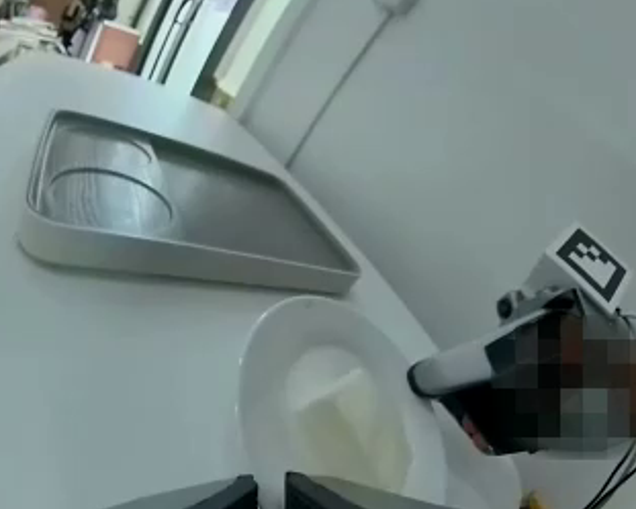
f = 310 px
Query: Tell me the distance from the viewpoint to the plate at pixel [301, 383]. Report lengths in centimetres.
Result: 14.6 centimetres
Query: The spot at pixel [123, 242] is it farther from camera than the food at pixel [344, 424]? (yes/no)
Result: Yes
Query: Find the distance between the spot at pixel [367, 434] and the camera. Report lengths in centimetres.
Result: 14.5 centimetres
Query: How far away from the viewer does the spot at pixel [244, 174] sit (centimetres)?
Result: 45.0 centimetres
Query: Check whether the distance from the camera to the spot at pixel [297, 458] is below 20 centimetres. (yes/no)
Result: Yes
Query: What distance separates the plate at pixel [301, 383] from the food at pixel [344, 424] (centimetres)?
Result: 3.1 centimetres
